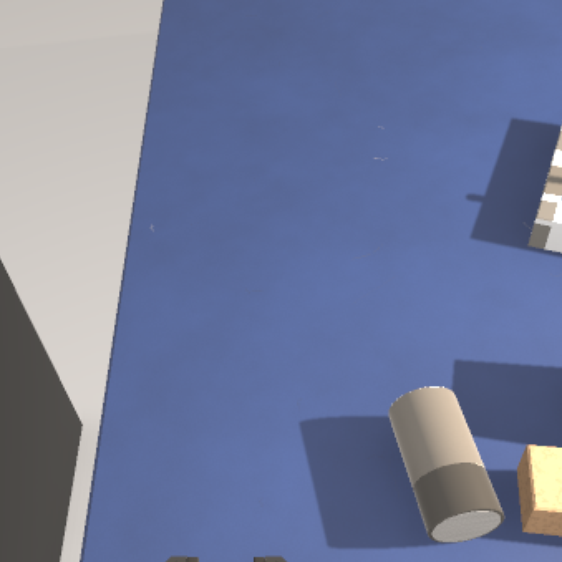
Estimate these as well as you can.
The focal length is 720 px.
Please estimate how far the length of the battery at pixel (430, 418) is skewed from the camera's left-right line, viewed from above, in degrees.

80 degrees.

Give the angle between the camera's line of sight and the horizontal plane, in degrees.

47 degrees.

